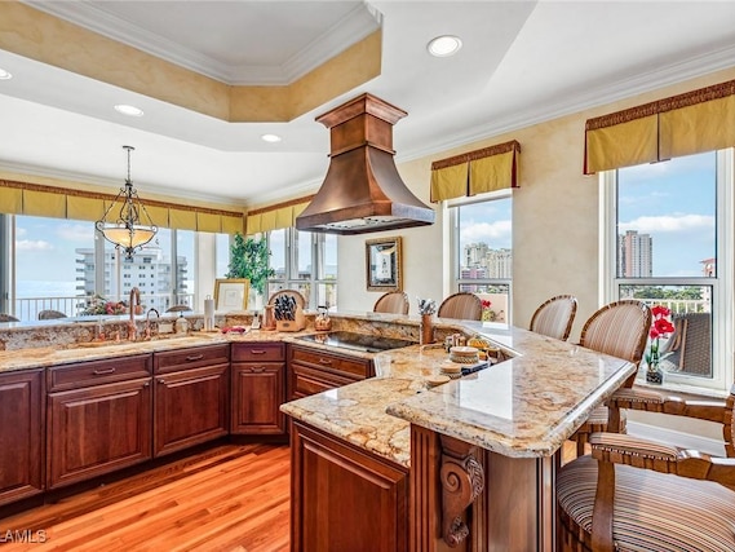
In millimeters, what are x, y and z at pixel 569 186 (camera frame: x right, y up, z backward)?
(1821, 804, -3353)

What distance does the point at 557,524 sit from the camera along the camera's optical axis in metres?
1.14

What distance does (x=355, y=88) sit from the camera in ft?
7.85

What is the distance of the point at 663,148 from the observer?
282 cm

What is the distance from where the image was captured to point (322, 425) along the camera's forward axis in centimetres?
127

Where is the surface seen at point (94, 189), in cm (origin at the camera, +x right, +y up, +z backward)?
(-420, 134, -581)

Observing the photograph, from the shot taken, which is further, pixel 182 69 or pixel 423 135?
pixel 423 135

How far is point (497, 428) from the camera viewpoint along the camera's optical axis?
759 millimetres

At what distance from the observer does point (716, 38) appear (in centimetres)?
247

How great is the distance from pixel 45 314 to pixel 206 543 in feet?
11.0

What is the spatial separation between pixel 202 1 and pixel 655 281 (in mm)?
3762

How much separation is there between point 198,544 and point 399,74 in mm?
2848

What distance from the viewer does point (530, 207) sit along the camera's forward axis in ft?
11.8

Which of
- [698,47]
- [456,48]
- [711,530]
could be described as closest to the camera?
[711,530]

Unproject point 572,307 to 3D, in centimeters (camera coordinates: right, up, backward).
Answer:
(122, -18, -220)

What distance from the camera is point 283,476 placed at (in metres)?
2.63

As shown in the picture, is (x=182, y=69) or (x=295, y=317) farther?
(x=295, y=317)

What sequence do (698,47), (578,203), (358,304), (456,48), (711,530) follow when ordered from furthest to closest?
(358,304) > (578,203) > (698,47) > (456,48) > (711,530)

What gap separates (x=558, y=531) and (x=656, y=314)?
2.55 metres

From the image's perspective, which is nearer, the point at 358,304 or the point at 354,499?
the point at 354,499

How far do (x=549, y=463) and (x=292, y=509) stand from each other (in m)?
0.91

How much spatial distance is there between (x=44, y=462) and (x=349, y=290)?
3.74 m

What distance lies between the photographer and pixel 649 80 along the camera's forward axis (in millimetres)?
2897
